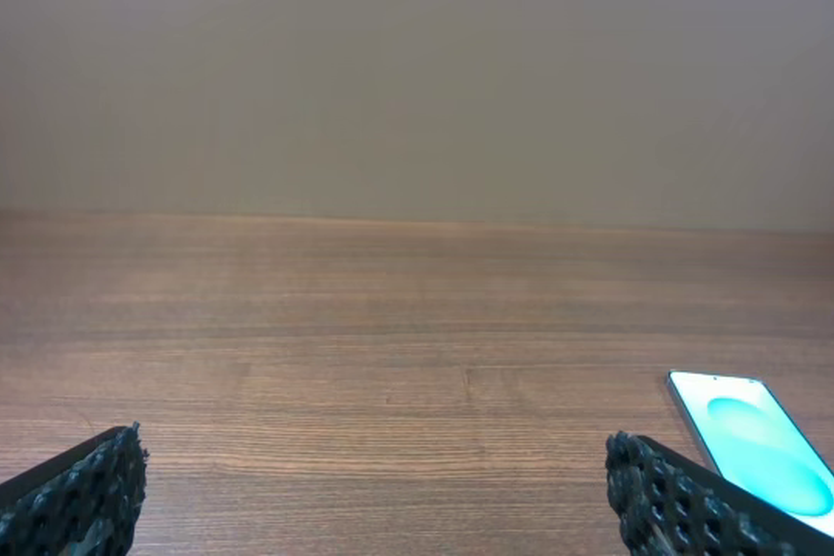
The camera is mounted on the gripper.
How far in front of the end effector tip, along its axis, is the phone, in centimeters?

About 16.6 cm.

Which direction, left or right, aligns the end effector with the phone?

I'd say right.

